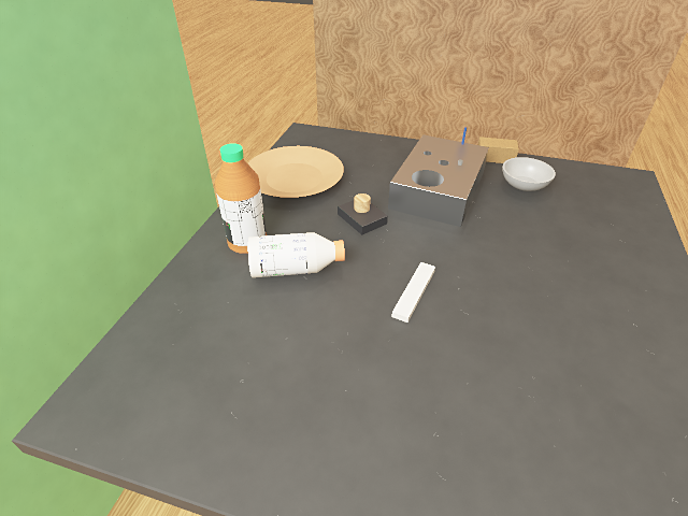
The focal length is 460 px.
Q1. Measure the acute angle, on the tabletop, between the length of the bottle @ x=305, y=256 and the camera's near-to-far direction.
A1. ~83°

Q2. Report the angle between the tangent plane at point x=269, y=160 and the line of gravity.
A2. ~66°

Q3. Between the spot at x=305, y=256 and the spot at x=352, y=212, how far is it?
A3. ~6.3 inches

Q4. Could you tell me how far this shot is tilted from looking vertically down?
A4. ~49°

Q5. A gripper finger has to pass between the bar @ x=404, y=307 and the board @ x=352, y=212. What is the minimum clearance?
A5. ~4.4 inches

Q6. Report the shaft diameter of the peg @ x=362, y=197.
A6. ~1.0 inches

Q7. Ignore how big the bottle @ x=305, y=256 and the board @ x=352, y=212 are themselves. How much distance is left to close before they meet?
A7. ~2.6 inches

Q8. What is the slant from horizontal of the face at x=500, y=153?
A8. ~88°

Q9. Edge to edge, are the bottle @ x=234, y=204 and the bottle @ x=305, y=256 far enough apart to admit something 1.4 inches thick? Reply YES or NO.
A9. NO

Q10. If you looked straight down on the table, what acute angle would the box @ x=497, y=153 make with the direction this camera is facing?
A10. ~79°

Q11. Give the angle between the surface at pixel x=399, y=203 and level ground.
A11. ~90°

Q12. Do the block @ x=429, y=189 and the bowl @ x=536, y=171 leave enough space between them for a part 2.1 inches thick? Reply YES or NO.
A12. NO

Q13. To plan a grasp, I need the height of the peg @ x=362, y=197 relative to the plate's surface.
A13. ~0.8 inches

